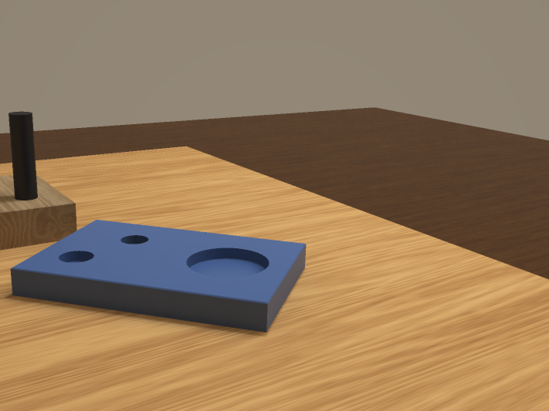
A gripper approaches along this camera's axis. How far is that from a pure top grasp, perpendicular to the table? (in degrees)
74

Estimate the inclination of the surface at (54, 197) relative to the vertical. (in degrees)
90

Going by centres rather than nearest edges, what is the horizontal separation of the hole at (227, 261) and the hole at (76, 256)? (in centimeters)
7

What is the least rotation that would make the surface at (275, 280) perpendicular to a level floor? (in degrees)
89

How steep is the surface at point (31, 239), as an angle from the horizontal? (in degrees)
90

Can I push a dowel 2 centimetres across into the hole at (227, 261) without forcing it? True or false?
True

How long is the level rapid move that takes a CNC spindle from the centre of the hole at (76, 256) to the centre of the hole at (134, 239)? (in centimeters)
3

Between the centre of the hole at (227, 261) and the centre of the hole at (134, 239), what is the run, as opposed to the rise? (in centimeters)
5

